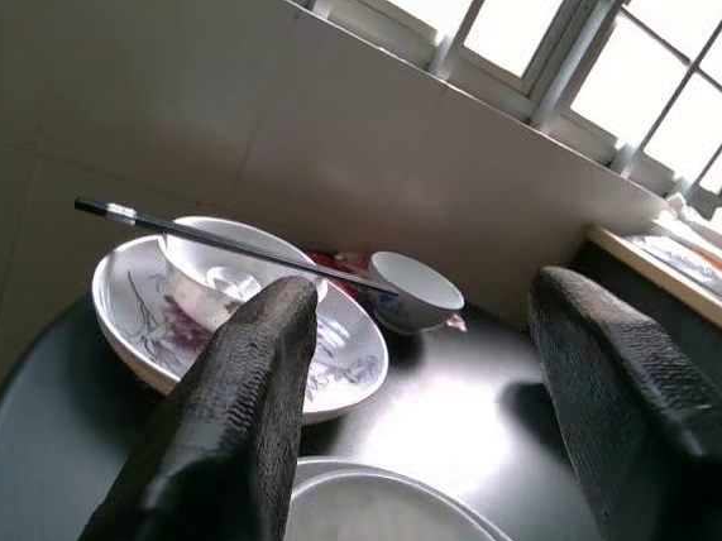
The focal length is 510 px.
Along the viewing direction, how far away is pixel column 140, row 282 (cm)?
38.1 cm or so.
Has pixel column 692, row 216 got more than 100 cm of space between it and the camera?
No.
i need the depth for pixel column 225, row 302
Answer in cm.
I'd say 34.2 cm.
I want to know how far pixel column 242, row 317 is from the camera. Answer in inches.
3.2 in.
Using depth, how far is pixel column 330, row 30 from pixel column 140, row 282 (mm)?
Around 326 mm.
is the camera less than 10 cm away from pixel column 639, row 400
Yes.
